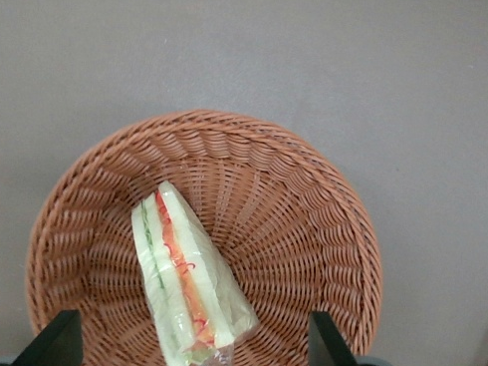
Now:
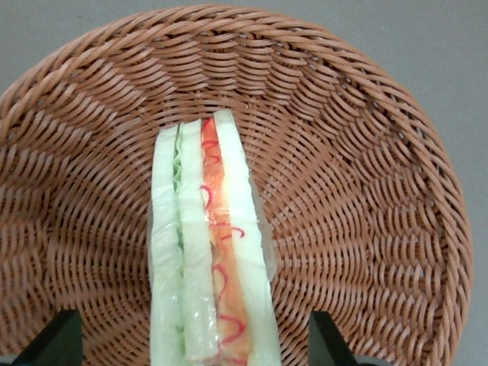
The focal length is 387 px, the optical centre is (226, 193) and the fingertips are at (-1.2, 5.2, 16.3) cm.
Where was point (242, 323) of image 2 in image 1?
[204, 320]
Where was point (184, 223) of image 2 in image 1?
[161, 272]
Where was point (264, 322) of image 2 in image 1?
[217, 315]
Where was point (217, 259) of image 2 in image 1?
[183, 288]
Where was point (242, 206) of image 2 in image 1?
[190, 248]
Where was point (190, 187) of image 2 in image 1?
[158, 247]
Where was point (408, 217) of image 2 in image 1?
[337, 234]
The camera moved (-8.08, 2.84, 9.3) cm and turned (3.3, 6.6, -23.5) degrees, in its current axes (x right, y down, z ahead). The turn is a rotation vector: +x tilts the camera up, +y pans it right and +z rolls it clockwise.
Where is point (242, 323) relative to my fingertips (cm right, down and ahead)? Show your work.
Same point in image 1: (204, 320)
Lens distortion: small
Without the rotation = (204, 320) rotated by (-3.3, -6.6, 23.5) degrees = (103, 318)
Parallax in x = 103 - 242 = -139 px
Pixels from centre = 103 - 226 = -123 px
Depth = (focal length * move right - pixels from centre * move ahead) / parallax = (387 * (-8.08) - (-123) * 9.3) / (-139) = (-3126.96 - (-1143.9)) / (-139) = -1983.06 / (-139) = 14.3 cm
Right of the camera = (x - centre x) * depth / focal length = (242 - 226) * 14.3 / 387 = 0.6 cm
Down from the camera = (y - centre y) * depth / focal length = (323 - 193) * 14.3 / 387 = 4.8 cm
Offset = (right, down, depth) - fingertips = (0.6, 4.8, 14.3) - (-1.2, 5.2, 16.3) = (1.8, -0.4, -2.0) cm
If I closed now, would that point be between the fingertips? yes
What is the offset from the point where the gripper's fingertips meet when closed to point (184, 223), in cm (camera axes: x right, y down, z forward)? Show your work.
Same point in image 1: (161, 272)
Lens distortion: small
Without the rotation = (161, 272) rotated by (-3.3, -6.6, 23.5) degrees = (82, 254)
Parallax in x = 82 - 184 = -102 px
Pixels from centre = 82 - 226 = -144 px
Depth = (focal length * move right - pixels from centre * move ahead) / parallax = (387 * (-8.08) - (-144) * 9.3) / (-102) = (-3126.96 - (-1339.2)) / (-102) = -1787.76 / (-102) = 17.5 cm
Right of the camera = (x - centre x) * depth / focal length = (184 - 226) * 17.5 / 387 = -1.9 cm
Down from the camera = (y - centre y) * depth / focal length = (223 - 193) * 17.5 / 387 = 1.4 cm
Offset = (right, down, depth) - fingertips = (-1.9, 1.4, 17.5) - (-1.2, 5.2, 16.3) = (-0.7, -3.8, 1.2) cm
If I closed now, would that point be between the fingertips? no
